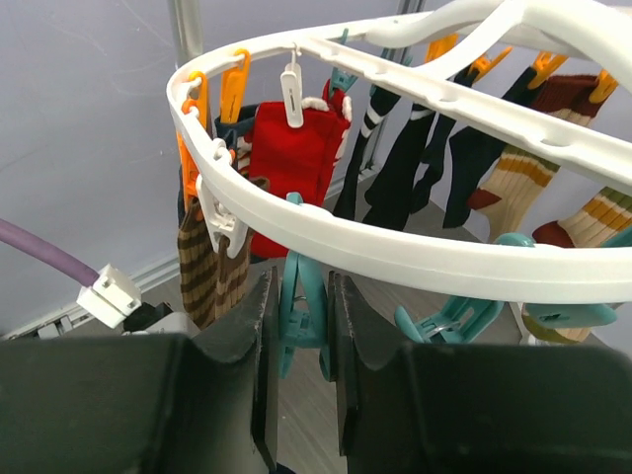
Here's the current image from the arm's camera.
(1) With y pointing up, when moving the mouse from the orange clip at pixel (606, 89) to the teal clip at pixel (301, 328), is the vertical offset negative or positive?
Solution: negative
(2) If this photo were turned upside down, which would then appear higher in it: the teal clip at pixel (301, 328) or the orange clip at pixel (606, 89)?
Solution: the teal clip
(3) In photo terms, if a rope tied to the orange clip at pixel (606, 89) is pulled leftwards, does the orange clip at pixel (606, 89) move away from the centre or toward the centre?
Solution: toward the centre
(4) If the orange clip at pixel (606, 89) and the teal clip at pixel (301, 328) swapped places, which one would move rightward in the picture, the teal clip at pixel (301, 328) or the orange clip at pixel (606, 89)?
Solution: the teal clip
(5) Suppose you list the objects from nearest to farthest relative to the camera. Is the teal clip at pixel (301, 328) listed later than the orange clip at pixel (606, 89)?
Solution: no
